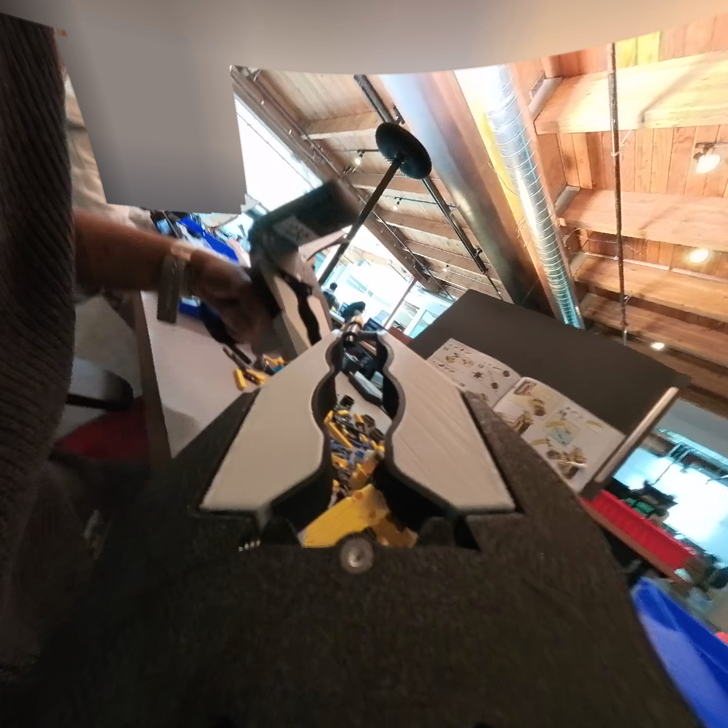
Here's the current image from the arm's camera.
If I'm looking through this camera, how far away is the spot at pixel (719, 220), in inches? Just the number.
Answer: 102.1
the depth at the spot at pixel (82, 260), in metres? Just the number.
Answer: 0.303
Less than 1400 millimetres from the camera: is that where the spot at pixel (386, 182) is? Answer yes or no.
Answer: no
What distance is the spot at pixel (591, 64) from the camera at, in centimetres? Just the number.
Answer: 231.6
